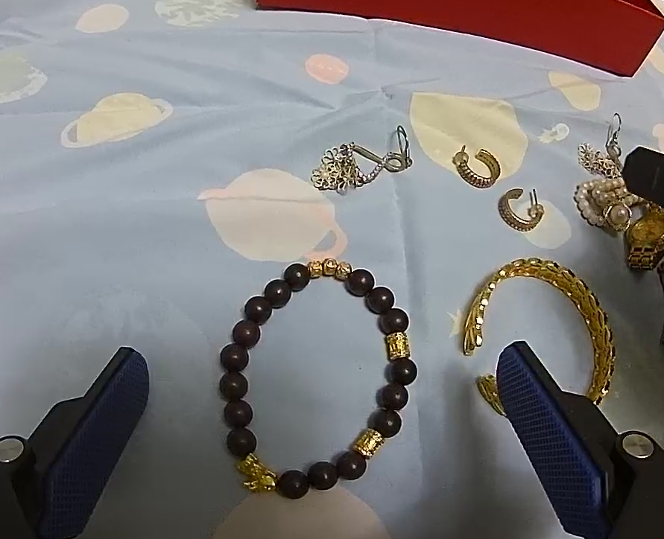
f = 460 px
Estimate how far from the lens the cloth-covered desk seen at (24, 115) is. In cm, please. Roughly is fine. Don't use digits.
Sixteen centimetres.
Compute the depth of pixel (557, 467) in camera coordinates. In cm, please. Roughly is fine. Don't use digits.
Eight centimetres.
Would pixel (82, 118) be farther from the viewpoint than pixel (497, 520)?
Yes.
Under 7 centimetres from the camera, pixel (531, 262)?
No.
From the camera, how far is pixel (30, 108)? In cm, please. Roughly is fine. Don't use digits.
Sixteen centimetres.
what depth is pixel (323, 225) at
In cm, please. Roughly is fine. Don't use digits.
Fifteen centimetres.
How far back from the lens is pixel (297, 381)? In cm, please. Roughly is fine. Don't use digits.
Thirteen centimetres.
